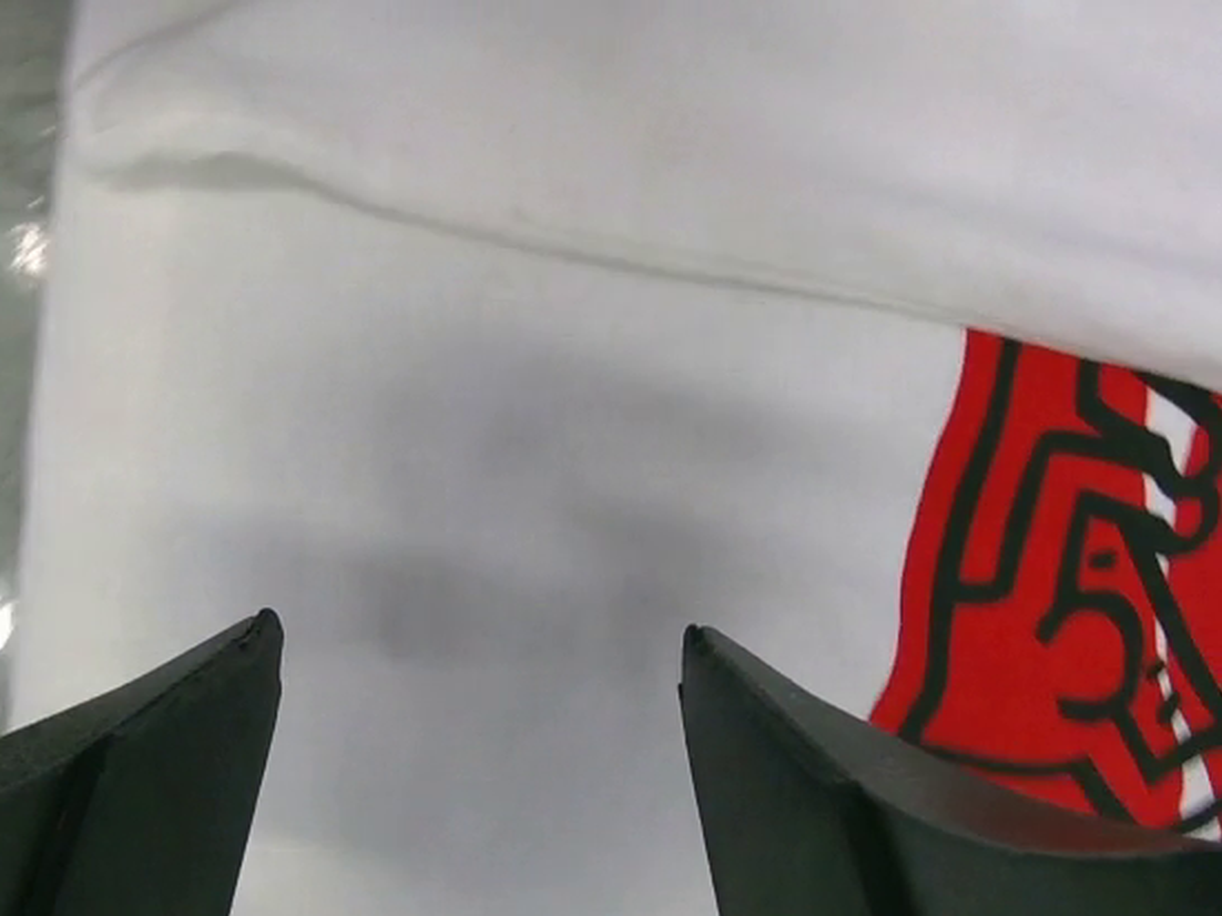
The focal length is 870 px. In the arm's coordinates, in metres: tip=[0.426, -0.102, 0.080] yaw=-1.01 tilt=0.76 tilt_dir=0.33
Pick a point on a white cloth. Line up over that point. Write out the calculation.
White cloth: at (489, 464)
Spot straight below the gripper: (434, 571)
Offset right in the picture ≈ 0.014 m
Offset up in the picture ≈ 0.026 m
Picture right, in the arm's axes = (cos(yaw), sin(yaw)) = (cos(-1.01), sin(-1.01)) = (0.532, -0.847)
Picture up, in the arm's axes = (-sin(yaw), cos(yaw)) = (0.847, 0.532)
Move = offset right × picture right + offset up × picture up = 0.014 × (0.532, -0.847) + 0.026 × (0.847, 0.532) = (0.029, 0.002) m
Goal = tip + move = (0.426, -0.102) + (0.029, 0.002) = (0.455, -0.100) m
Length of the move = √(0.029² + 0.002²) = 0.029 m
Lined up to begin with (within 0.02 m)? 0.029 ≥ 0.02, so no
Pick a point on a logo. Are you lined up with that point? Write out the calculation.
Logo: at (1061, 655)
Spot straight below the gripper: (434, 571)
Offset right in the picture ≈ 0.182 m
Offset up in the picture ≈ -0.029 m
Picture right, in the arm's axes = (cos(yaw), sin(yaw)) = (cos(-1.01), sin(-1.01)) = (0.532, -0.847)
Picture up, in the arm's axes = (-sin(yaw), cos(yaw)) = (0.847, 0.532)
Move = offset right × picture right + offset up × picture up = 0.182 × (0.532, -0.847) + (-0.029) × (0.847, 0.532) = (0.072, -0.170) m
Goal = tip + move = (0.426, -0.102) + (0.072, -0.170) = (0.498, -0.272) m
Length of the move = √(0.072² + (-0.170)²) = 0.185 m
Lined up (within 0.02 m)? 0.185 ≥ 0.02, so no
